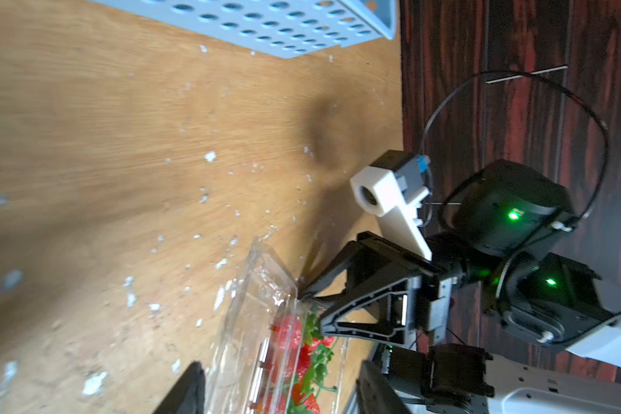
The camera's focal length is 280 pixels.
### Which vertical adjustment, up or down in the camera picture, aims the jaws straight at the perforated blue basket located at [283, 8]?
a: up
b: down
a

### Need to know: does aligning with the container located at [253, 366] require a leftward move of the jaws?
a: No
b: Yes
b

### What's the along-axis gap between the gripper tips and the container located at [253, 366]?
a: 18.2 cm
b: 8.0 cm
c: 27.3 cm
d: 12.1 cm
b

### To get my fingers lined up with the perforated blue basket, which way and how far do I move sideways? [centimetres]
0.6 cm to the right.

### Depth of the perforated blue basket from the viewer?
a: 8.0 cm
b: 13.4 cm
b

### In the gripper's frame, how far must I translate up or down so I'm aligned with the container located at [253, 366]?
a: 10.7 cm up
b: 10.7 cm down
b

